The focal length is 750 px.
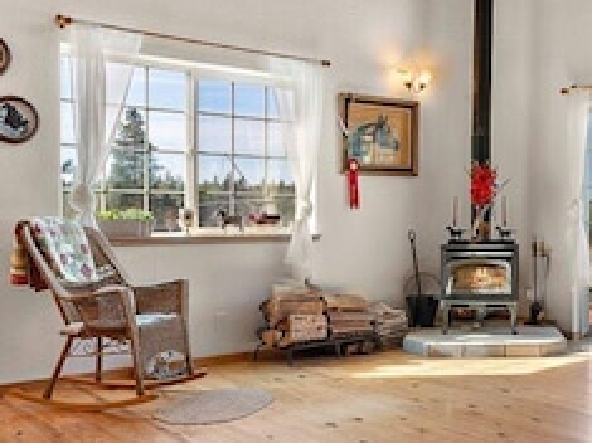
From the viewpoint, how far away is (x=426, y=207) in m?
6.41

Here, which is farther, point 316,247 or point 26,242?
point 316,247

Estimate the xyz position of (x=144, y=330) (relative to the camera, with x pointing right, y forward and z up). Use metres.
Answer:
(-0.80, 4.51, -0.62)

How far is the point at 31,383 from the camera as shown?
487 cm

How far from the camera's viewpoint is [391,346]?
585 cm

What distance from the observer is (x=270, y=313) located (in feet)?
17.8

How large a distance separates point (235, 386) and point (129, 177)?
161 centimetres

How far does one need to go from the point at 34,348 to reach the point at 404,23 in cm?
367

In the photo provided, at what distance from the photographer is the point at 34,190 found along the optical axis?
491cm

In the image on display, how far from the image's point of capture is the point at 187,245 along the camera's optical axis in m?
5.38

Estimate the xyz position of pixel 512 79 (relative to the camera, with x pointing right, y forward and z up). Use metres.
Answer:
(1.90, 6.39, 1.26)

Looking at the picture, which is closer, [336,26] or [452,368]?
[452,368]

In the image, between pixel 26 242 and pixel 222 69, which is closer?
pixel 26 242

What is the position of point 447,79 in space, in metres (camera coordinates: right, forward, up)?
(1.33, 6.48, 1.25)

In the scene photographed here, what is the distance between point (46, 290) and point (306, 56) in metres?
2.46

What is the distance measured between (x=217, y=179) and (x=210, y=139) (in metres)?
0.29

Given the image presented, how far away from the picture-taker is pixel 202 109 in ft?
18.3

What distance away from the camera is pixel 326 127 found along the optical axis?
5880 millimetres

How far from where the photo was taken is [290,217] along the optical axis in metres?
5.88

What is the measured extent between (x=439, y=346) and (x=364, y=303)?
0.65 m

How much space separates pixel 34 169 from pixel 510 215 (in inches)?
144
